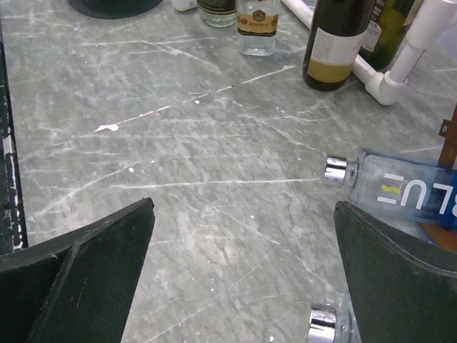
- Are the parallel jaws to the left of the wine bottle at <342, 16>?
[a] No
[b] Yes
- b
- From the camera's view, to reach the shiny silver screw cap at <335, 168>, which way must the blue bottle at <405, 189> travel horizontally?
[a] left
[b] right
- a
- To get the shiny silver screw cap at <335, 168> to the wine bottle at <342, 16>, which way does it have to go in the frame: down or up?
[a] up
[b] down
- a
